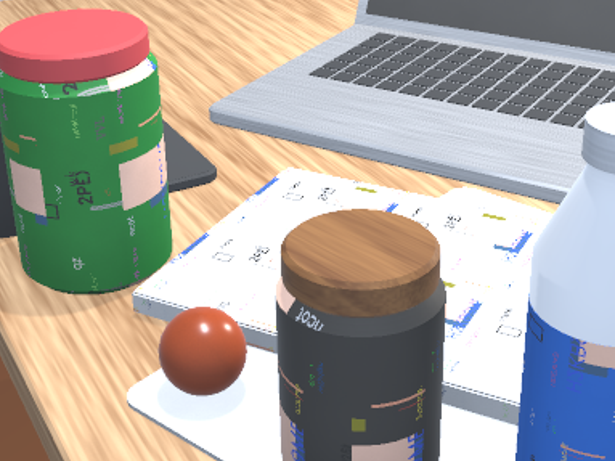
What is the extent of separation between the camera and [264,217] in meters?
0.63

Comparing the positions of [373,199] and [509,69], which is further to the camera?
[509,69]

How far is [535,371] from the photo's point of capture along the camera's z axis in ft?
1.27

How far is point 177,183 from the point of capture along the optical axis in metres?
0.69

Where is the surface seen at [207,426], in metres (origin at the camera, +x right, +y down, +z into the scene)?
(-0.043, 0.085, 0.485)

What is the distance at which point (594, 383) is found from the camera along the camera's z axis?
1.207 ft

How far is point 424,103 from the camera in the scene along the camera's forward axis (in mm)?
781

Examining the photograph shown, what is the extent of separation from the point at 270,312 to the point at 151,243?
84mm

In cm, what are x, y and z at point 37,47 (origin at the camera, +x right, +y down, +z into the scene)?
(-13.1, -8.9, 53.1)

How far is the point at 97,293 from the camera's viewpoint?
584 millimetres

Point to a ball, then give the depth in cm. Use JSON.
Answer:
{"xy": [203, 350], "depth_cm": 48.0}

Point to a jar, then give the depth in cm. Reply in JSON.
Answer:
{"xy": [360, 355], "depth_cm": 39.9}

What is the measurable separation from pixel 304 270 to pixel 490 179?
0.31 metres

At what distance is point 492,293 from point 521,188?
137 millimetres

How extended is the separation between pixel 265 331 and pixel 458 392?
0.10 m

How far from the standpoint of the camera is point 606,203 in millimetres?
352

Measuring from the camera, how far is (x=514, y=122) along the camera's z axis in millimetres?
747
